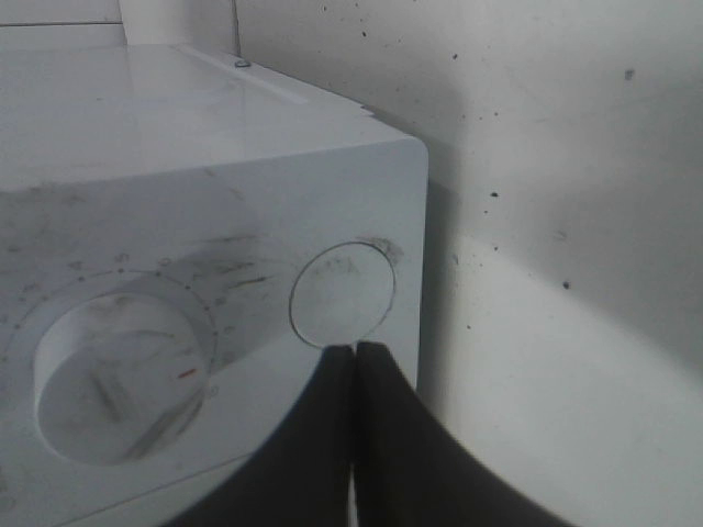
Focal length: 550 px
Compute the depth of pixel [499, 304] in camera coordinates. Roughly is fine.
17 cm

At what distance from the camera does pixel [391, 200] appear? Roughly is fine.
16 cm

What is the true 3D distance from pixel [499, 304] to pixel [695, 467]? Roughly is fine.
7 cm

Depth reading at pixel [238, 358]? Roughly is fine.
15 cm

Is pixel [166, 98] nearer the camera than pixel [695, 467], or is it the reverse?
pixel [695, 467]

Depth estimate for pixel [551, 219], please. Roughly is fine.
15 cm

